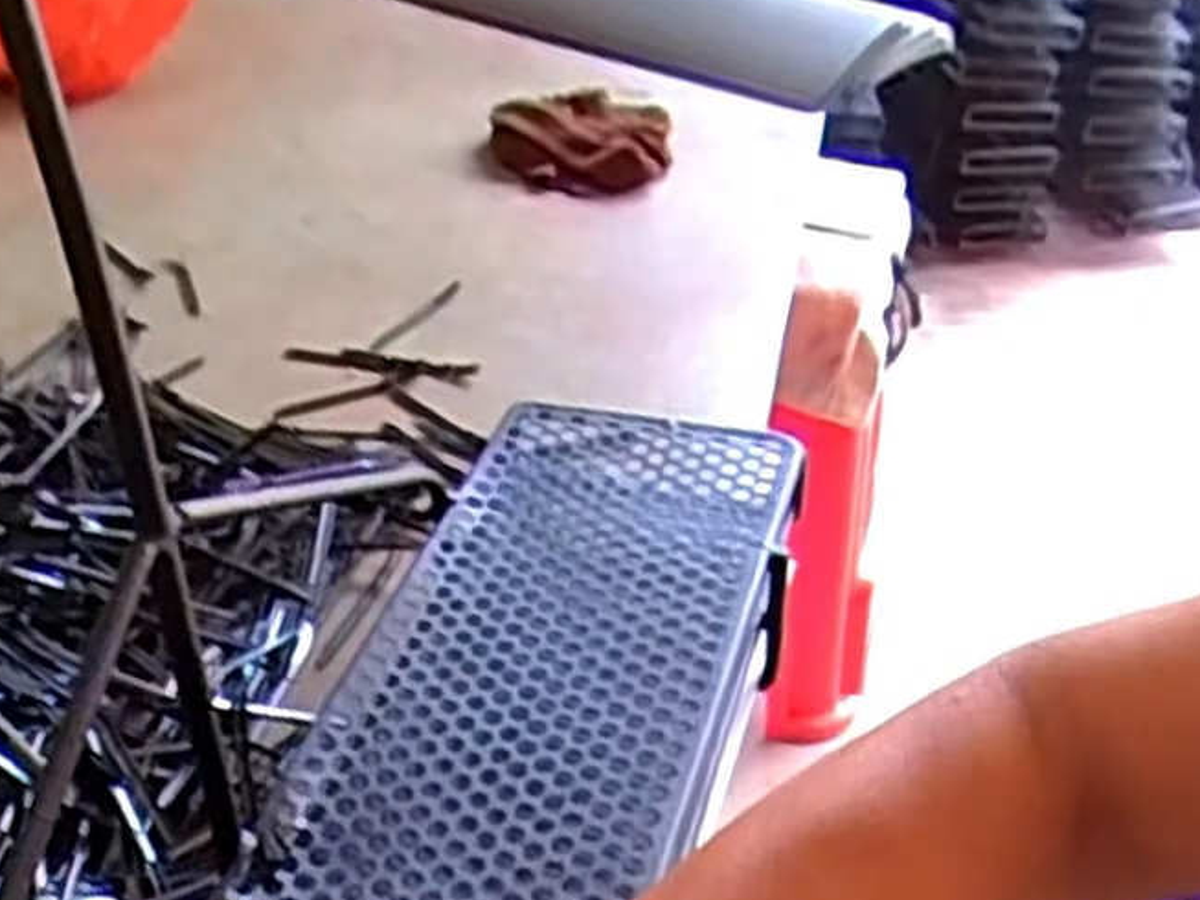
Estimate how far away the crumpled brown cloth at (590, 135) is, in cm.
113.6
